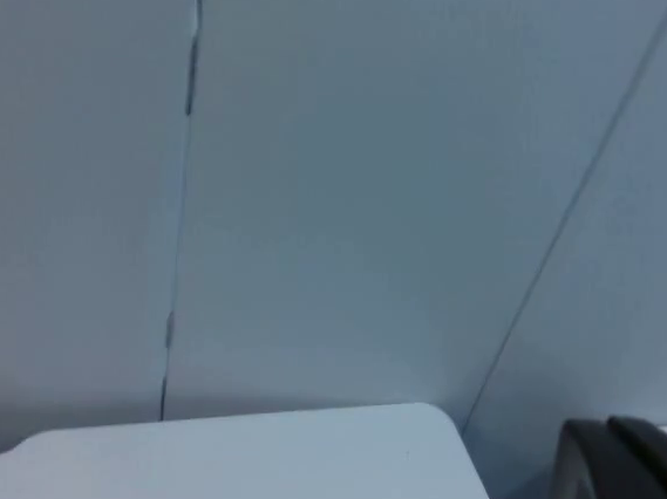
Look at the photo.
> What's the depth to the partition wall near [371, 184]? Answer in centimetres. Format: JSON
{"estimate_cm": 66.0}
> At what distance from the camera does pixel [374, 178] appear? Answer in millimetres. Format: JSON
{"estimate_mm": 657}
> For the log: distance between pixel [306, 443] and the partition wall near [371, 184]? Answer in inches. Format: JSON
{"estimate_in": 13.9}
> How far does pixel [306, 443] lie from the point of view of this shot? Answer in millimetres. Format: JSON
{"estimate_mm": 847}
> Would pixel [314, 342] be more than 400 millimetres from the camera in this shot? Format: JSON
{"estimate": true}
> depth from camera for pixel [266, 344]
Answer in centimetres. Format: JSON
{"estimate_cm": 76.8}
